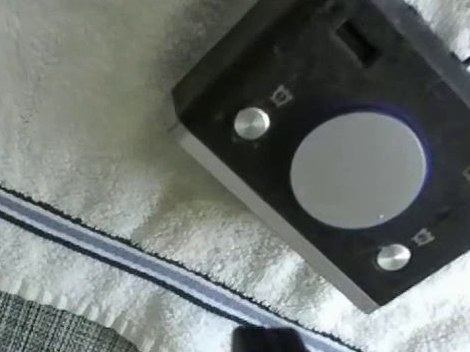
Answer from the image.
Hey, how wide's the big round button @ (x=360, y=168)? approx. 40 millimetres
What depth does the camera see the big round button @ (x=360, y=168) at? approx. 218 millimetres
